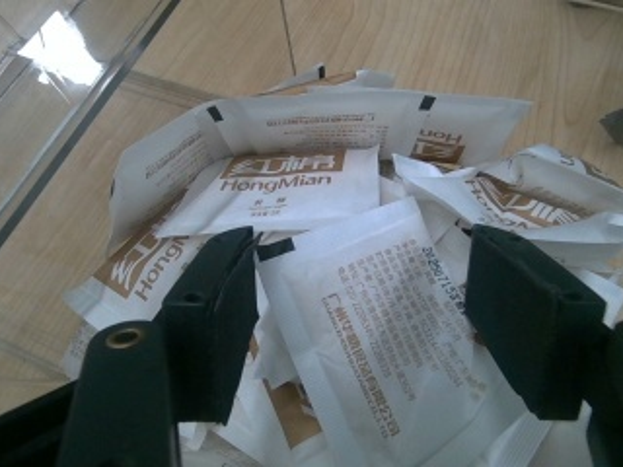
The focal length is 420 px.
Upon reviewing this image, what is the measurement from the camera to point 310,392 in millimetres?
97

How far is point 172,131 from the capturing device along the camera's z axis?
12.7 centimetres

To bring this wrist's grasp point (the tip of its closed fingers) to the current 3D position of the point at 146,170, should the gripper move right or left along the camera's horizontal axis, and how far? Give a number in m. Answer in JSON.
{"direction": "left", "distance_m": 0.061}

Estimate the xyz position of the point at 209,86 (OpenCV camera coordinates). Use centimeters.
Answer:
(-5.5, -7.9, 22.6)

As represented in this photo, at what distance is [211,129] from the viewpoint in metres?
0.139

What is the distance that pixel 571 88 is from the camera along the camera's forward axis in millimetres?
207

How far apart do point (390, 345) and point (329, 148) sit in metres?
0.076

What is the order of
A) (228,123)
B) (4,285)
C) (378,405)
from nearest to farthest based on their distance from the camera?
(378,405), (228,123), (4,285)

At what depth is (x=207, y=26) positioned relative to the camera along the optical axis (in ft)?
0.803

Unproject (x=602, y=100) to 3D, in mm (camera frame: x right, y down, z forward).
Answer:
(143, -66, 203)

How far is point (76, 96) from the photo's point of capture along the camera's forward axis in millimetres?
233

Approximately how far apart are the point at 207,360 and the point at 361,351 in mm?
43

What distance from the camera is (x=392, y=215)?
0.373 ft

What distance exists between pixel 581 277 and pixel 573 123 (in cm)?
12.4

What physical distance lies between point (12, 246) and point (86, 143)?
0.062 meters

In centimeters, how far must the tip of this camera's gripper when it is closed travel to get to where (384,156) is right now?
5.8

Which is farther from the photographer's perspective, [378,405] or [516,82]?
[516,82]

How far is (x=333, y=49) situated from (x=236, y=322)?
7.54 inches

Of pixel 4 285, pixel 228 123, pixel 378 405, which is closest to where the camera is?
pixel 378 405

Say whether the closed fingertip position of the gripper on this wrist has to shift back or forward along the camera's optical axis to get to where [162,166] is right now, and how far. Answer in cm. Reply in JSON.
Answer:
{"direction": "forward", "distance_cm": 2.0}

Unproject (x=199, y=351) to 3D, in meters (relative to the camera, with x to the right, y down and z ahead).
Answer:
(-0.018, 0.019, 0.069)

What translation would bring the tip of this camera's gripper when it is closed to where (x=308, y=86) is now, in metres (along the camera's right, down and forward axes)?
(-0.013, -0.053, 0.021)

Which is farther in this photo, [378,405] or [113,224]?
[113,224]

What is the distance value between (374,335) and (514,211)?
0.179 feet

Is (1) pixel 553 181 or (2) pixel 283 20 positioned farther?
(2) pixel 283 20

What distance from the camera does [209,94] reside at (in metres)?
0.224

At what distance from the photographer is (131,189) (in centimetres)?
12.5
